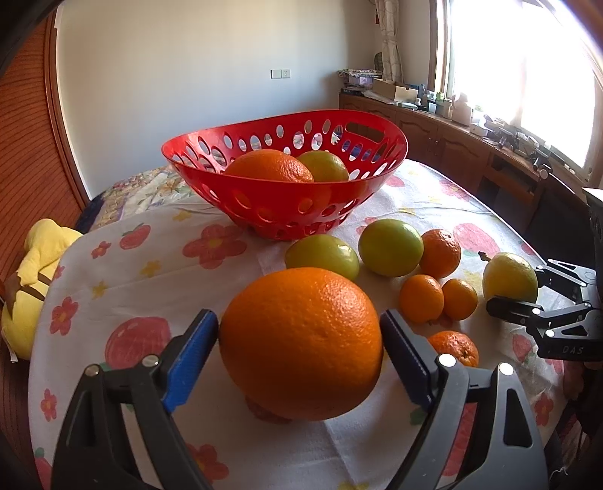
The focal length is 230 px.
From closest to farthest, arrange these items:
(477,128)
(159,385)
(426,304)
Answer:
(159,385) → (426,304) → (477,128)

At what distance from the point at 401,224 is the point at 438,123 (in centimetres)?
141.4

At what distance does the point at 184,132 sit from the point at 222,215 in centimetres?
185.8

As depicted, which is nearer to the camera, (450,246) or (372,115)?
(450,246)

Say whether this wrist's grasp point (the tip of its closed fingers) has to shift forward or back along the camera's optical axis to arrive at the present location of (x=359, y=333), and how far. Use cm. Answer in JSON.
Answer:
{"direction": "back", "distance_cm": 4.7}

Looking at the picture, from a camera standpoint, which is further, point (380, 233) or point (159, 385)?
point (380, 233)

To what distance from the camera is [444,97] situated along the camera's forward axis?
1.27m

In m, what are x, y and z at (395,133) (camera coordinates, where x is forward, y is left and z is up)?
(0.210, -0.103, 0.125)

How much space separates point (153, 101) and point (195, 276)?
1960 millimetres

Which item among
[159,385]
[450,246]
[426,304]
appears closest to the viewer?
[159,385]

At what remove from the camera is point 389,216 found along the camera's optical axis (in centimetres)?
26.6

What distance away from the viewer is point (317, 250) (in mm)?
156

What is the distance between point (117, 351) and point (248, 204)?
166mm

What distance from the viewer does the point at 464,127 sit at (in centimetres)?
103.6

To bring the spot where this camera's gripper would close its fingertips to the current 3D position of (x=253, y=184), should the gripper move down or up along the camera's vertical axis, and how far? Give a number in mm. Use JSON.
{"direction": "up", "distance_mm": 74}

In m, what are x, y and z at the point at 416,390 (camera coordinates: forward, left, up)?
(0.062, -0.041, -0.049)

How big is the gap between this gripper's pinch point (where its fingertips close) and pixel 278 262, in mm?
86

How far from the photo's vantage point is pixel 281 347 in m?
0.08

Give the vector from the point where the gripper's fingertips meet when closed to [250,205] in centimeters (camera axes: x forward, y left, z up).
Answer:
(2.5, 3.4, 6.6)

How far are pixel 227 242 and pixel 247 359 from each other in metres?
0.17

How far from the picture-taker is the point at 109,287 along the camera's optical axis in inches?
7.22

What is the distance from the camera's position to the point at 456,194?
31.7 cm

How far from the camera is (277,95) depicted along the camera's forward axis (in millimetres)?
1695

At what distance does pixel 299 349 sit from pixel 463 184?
1.46 m

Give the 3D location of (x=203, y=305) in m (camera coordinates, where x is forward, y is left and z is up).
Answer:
(0.176, 0.079, -0.045)

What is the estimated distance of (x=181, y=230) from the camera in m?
0.25

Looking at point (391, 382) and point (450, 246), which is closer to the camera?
point (391, 382)
